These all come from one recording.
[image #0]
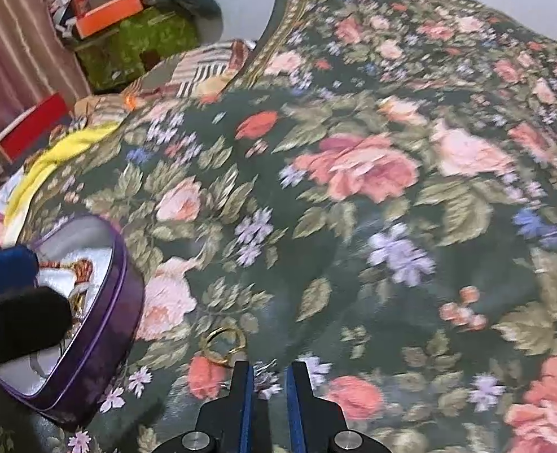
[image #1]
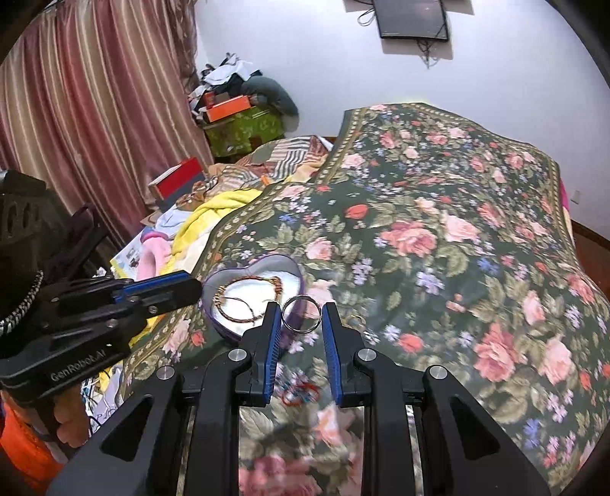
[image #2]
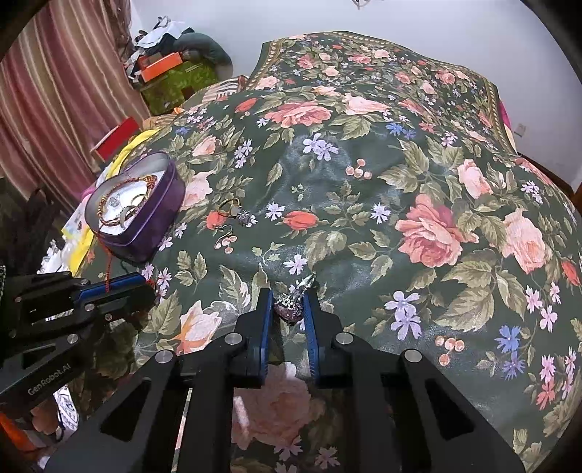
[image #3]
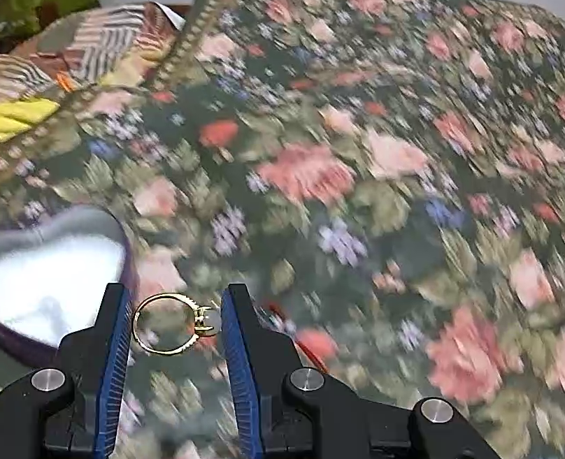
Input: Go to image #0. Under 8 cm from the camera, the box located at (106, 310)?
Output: no
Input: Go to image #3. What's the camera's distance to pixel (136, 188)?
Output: The camera is 30.0 cm from pixel (136, 188).
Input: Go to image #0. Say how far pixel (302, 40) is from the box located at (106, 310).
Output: Close to 48.1 cm.
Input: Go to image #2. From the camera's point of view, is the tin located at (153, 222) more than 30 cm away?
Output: no
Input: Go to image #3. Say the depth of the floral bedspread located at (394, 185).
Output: Roughly 28.6 cm from the viewpoint.
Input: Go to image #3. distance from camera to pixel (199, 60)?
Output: About 54.1 cm.
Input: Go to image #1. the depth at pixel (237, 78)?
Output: Around 119.6 cm.
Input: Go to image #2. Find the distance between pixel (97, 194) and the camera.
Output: I'd estimate 16.5 cm.
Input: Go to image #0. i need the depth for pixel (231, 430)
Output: The camera is 7.7 cm from pixel (231, 430).
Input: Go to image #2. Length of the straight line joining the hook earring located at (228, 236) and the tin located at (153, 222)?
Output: Best guess: 6.2 cm.
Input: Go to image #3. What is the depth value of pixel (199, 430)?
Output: Maybe 19.4 cm.
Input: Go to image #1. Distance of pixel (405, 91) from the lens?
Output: Depth: 105.1 cm.
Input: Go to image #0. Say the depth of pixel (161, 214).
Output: Around 20.6 cm.
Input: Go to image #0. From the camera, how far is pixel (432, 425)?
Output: Pixel (432, 425) sits about 10.9 cm away.
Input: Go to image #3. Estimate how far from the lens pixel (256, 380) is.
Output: Roughly 8.3 cm from the viewpoint.
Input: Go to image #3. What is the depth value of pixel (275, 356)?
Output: Looks like 9.1 cm.
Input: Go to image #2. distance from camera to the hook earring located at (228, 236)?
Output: About 15.2 cm from the camera.
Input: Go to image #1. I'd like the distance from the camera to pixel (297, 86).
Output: Estimated at 137.6 cm.
